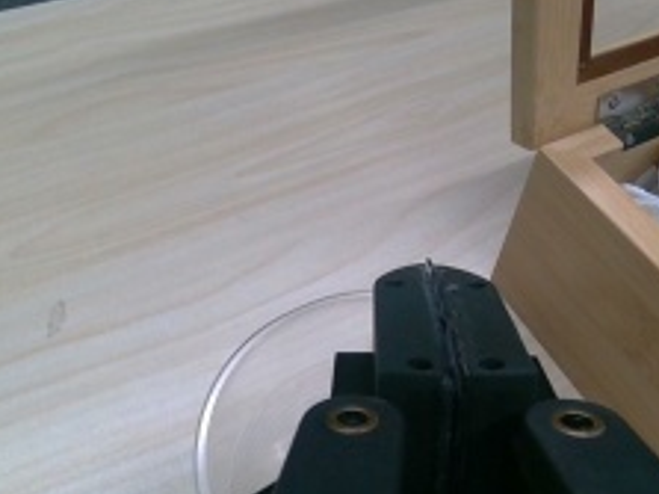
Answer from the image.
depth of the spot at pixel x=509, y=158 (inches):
12
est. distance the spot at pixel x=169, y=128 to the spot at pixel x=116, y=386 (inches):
6
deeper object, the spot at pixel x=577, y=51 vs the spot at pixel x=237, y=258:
spot at pixel x=237, y=258
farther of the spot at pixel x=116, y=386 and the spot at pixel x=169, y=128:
spot at pixel x=169, y=128
